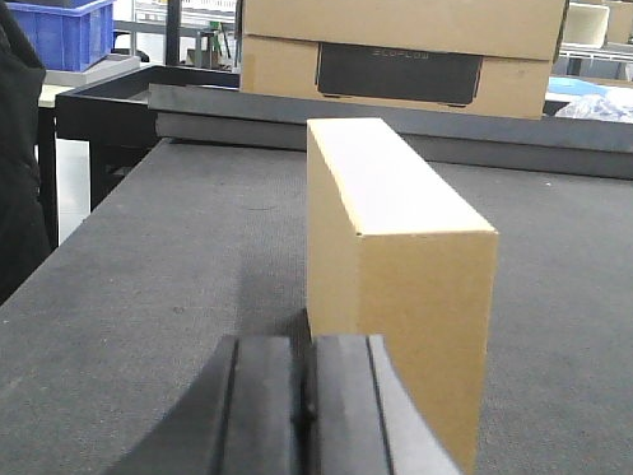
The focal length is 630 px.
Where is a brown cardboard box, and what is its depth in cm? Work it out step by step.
Position in the image: (394, 28)
Edges: (243, 14), (557, 44)
Apparent size = sqrt((557 - 243)^2 + (44 - 14)^2) = 315 px
Physical size ≈ 46.9 cm
Depth = focal length * physical size / apparent size = 630 * 46.9 / 315 = 93.8 cm
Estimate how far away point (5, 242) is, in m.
0.848
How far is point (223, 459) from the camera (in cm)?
8.0
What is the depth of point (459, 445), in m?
0.278
